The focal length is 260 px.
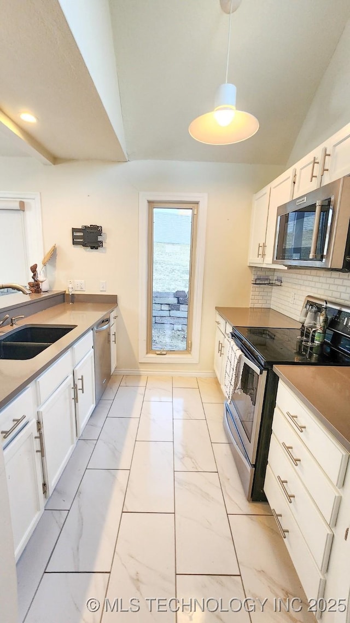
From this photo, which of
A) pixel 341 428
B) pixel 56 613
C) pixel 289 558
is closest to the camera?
pixel 341 428

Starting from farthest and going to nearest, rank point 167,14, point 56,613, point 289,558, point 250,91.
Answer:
point 250,91 → point 167,14 → point 289,558 → point 56,613

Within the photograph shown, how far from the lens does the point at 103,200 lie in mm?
2793

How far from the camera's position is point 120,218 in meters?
2.82

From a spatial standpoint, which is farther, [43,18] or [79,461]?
[79,461]

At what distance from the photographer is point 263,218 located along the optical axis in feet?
8.16

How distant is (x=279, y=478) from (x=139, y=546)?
790mm

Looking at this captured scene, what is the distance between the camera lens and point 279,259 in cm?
189

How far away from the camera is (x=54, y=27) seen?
1177mm

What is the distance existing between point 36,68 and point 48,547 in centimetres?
252

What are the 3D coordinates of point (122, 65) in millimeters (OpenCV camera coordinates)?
(-383, -1802, 1909)

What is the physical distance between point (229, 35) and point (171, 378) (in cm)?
294

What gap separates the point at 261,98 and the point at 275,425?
96.4 inches

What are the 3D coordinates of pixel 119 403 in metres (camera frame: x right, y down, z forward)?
(-0.55, 0.91, 2.57)

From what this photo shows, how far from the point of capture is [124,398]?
267cm

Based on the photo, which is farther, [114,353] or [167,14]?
[114,353]

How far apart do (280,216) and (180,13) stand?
142 centimetres

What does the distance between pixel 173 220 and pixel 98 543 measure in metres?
2.75

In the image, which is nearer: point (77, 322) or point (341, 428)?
point (341, 428)

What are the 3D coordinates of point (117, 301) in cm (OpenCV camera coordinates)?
(-66, -11, 299)

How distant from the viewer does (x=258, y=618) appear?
1.08 m

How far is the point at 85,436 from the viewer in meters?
2.10

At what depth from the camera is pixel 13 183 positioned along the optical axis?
2.73m
